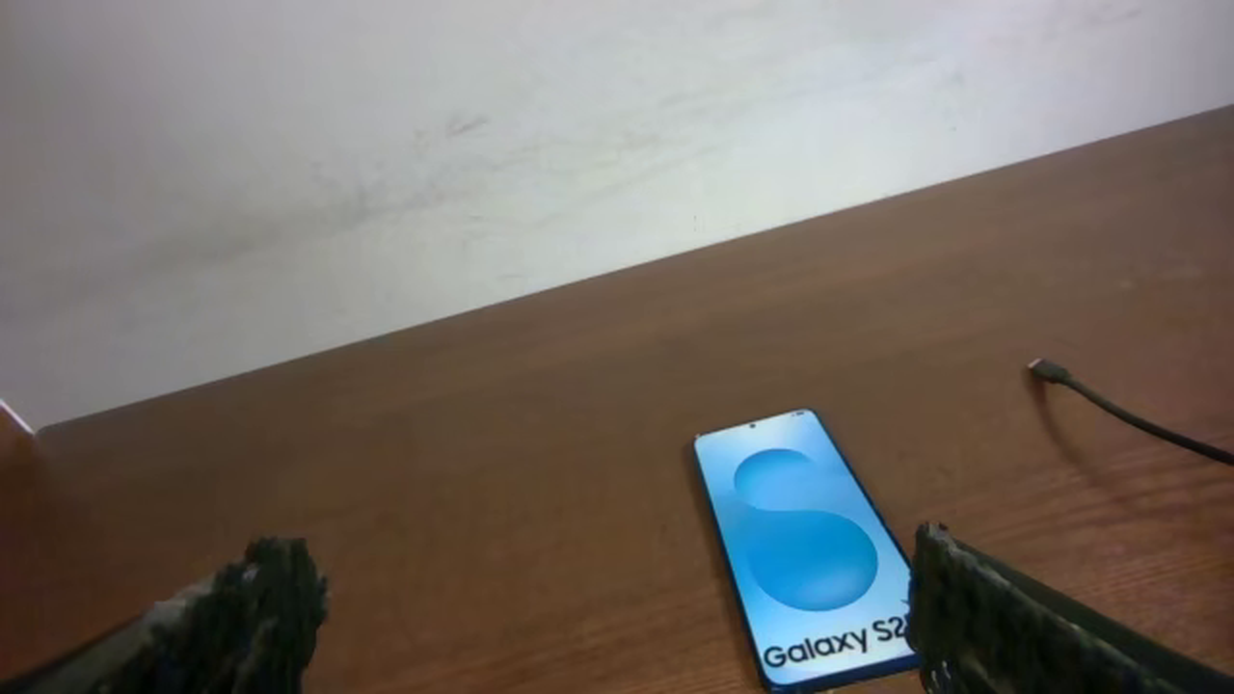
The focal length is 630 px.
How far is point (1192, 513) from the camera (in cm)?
26.3
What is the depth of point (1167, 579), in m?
0.242
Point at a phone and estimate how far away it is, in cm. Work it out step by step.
Position in the image: (812, 550)
Opposite edges: (731, 573), (885, 529)
Size in the image = √((885 - 731)² + (573 - 529)²) = 160 px
Physical size ≈ 7.3 cm
Depth = focal length × physical size / size in the image = 630 × 7.3 / 160 = 28.7 cm
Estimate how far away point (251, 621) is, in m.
0.079
